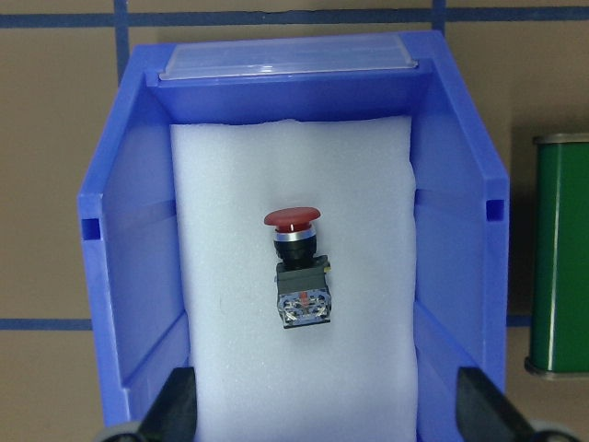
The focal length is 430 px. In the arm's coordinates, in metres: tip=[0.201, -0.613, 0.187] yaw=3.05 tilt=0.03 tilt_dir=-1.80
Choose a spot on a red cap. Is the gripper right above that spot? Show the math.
Red cap: pixel (295, 218)
Going straight down, the gripper lands at: (316, 293)
Error right in the image ≈ -0.012 m
Error up in the image ≈ 0.051 m
Image right, in the arm's axes = (cos(yaw), sin(yaw)) = (cos(3.05), sin(3.05)) = (-0.996, 0.091)
Image up, in the arm's axes = (-sin(yaw), cos(yaw)) = (-0.091, -0.996)
Move = error right · image right + error up · image up = -0.012 · (-0.996, 0.091) + 0.051 · (-0.091, -0.996) = (0.007, -0.052) m
Target = tip + move = (0.201, -0.613) + (0.007, -0.052) = (0.208, -0.665) m
Length of the move = √(0.007² + (-0.052)²) = 0.052 m
Lined up (within 0.02 m)? 0.052 ≥ 0.02, so no
